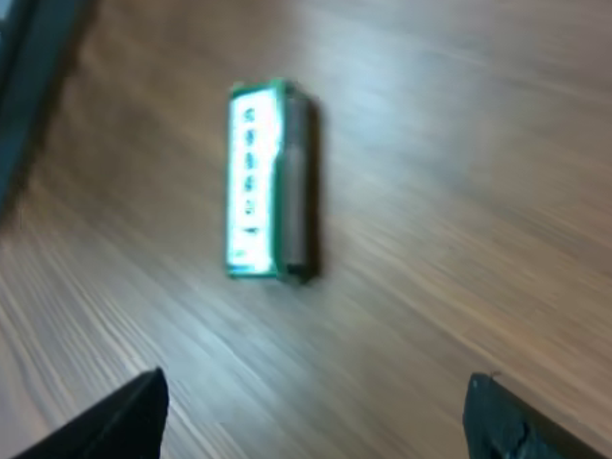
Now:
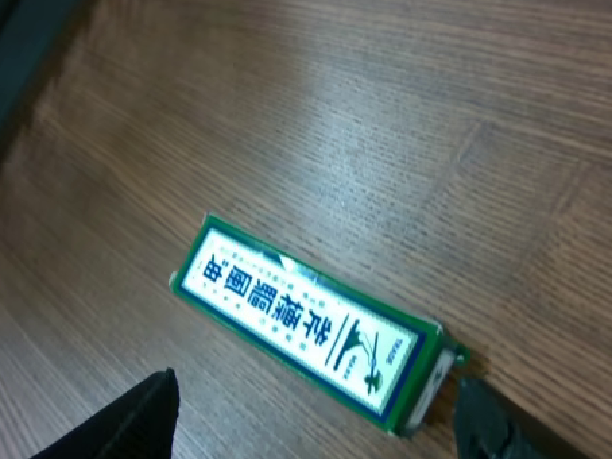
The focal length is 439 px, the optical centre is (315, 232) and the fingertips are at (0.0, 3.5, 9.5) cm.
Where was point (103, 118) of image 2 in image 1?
[135, 57]
